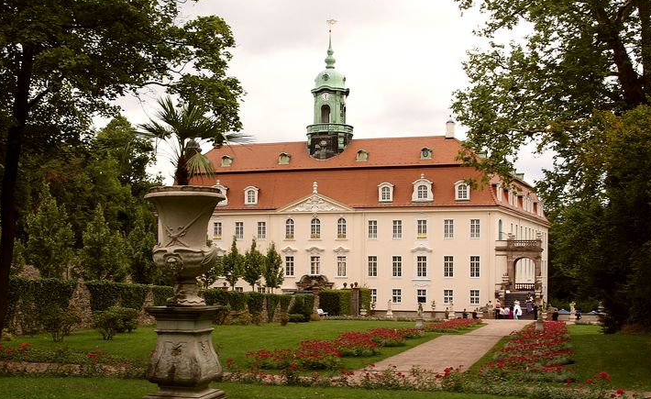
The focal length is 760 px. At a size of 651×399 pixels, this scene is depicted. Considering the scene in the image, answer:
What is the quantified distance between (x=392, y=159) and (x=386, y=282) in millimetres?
9410

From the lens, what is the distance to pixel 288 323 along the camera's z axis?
112ft

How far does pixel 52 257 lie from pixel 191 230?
67.5ft

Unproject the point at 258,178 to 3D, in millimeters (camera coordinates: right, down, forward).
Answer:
(-5441, -1699, 60946)

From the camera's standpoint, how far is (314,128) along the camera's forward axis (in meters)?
60.7

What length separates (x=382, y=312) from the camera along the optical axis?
55.2m

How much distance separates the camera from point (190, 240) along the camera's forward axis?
8987mm

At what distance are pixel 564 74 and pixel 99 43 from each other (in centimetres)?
1142

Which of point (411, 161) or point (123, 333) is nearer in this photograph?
point (123, 333)

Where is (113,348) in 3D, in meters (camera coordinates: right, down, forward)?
(-5.18, 3.63, 18.37)

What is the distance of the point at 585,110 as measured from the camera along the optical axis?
784 inches

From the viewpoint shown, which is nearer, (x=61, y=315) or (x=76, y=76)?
(x=76, y=76)

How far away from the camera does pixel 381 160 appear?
58307 mm

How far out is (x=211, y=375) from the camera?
29.0 ft

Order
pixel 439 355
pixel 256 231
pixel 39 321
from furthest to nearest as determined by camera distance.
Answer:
pixel 256 231, pixel 39 321, pixel 439 355

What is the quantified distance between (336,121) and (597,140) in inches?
1844

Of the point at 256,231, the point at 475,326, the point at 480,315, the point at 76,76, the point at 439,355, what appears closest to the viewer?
the point at 76,76

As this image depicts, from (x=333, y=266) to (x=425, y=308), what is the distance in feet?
25.4

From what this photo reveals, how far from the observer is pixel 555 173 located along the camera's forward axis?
1998cm

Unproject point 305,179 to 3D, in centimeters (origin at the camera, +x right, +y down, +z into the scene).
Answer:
(-155, -158, 5926)

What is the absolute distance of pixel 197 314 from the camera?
8710 mm

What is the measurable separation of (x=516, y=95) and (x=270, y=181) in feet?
136

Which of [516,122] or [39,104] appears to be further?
[516,122]
